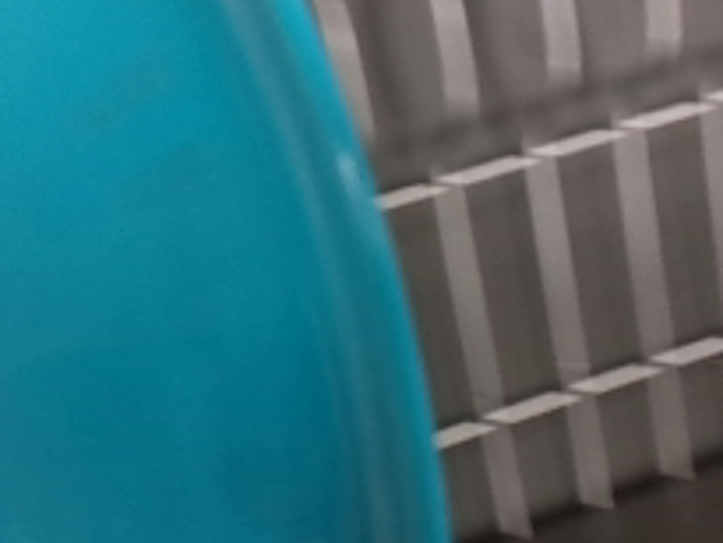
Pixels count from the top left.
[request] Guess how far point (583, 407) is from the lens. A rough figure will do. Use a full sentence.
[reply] Looking through the camera, point (583, 407) is about 0.38 m away.
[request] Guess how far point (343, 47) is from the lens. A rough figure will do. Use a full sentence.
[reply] Looking through the camera, point (343, 47) is about 0.33 m away.
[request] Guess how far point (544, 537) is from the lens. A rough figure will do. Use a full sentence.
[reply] Looking through the camera, point (544, 537) is about 0.36 m away.
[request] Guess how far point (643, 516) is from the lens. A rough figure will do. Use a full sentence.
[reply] Looking through the camera, point (643, 516) is about 0.36 m away.
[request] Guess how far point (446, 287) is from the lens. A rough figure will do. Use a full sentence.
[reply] Looking through the camera, point (446, 287) is about 0.36 m away.
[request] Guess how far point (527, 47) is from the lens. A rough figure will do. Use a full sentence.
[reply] Looking through the camera, point (527, 47) is about 0.35 m away.
